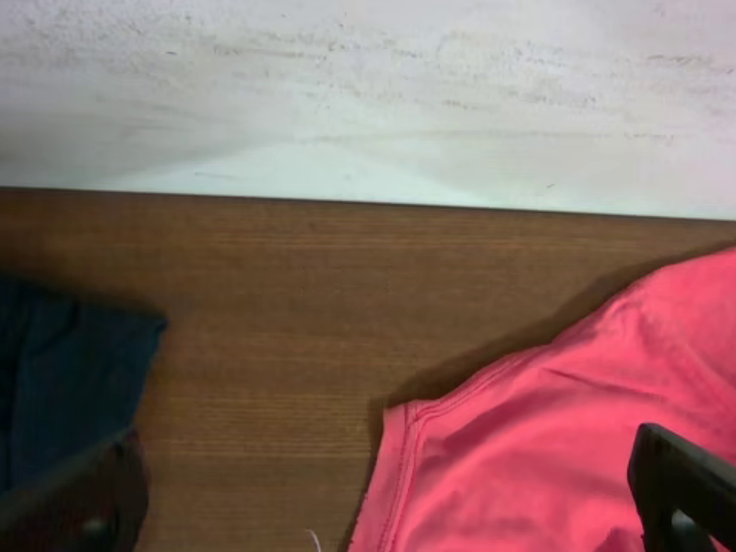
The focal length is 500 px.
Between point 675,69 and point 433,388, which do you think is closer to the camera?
point 675,69

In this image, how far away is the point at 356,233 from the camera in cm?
30.3

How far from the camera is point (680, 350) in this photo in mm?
301

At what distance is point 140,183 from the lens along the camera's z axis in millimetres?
288

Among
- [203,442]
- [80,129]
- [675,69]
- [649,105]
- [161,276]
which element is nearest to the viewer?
[675,69]

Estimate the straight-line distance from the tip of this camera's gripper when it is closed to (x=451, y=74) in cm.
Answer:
14.9

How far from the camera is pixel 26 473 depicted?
21.1 centimetres

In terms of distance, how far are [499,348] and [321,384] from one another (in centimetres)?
10.6

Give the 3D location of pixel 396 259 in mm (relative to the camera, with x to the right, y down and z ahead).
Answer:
(18, -10, 301)

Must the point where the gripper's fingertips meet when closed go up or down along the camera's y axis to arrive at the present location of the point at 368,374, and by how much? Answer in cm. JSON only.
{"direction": "down", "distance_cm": 2.2}

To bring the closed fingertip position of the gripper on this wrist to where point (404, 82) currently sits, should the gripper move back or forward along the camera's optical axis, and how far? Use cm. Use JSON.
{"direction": "forward", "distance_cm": 10.0}

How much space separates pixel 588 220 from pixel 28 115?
1.020 feet

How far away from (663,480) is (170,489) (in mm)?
243

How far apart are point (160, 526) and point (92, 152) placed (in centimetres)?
19.0

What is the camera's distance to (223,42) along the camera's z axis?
0.18 meters

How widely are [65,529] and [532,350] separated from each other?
26.0 centimetres

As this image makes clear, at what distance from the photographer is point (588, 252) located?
12.37 inches

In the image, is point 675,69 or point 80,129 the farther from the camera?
point 80,129

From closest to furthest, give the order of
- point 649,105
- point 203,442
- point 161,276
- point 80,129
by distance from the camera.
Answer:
point 649,105, point 80,129, point 203,442, point 161,276

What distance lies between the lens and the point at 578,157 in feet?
0.82

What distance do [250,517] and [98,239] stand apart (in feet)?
0.57

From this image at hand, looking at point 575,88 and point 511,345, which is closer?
point 575,88

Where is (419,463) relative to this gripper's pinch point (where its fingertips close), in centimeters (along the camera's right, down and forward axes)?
(2.4, 6.8, 17.4)

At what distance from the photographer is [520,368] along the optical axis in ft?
0.94

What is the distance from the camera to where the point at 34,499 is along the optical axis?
70mm

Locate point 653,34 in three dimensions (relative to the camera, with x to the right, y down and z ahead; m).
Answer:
(0.099, -0.084, 0.166)

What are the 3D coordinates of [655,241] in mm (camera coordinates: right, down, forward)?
(192, -23, 321)
